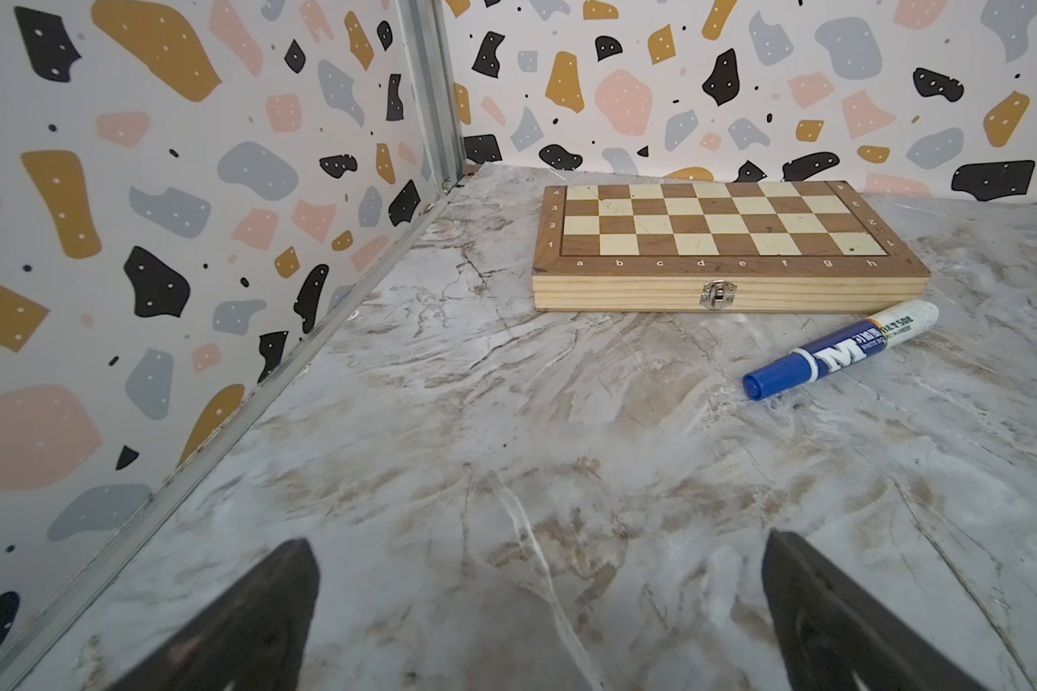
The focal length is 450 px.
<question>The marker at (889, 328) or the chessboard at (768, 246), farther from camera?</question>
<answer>chessboard</answer>
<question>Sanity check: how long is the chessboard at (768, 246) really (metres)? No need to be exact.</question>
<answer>0.24</answer>
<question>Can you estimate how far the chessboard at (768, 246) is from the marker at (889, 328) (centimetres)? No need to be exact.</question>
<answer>8</answer>
